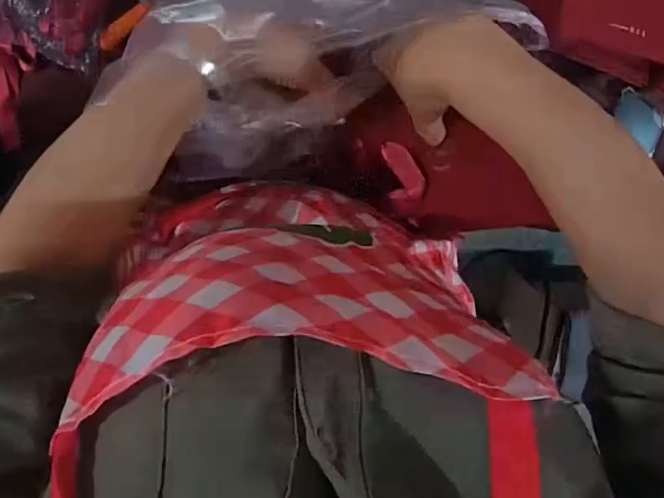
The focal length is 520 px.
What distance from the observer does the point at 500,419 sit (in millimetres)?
170

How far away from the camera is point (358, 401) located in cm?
17.8

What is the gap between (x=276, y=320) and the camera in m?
0.17

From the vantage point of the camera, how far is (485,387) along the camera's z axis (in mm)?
174

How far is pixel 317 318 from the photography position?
17.3cm

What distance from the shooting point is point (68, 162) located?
25.1cm

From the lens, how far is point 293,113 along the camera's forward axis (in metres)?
0.35

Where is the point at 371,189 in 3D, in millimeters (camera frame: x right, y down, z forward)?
(35, -53, 458)

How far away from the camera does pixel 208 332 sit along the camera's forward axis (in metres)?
0.16

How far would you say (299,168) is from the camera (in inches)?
17.26
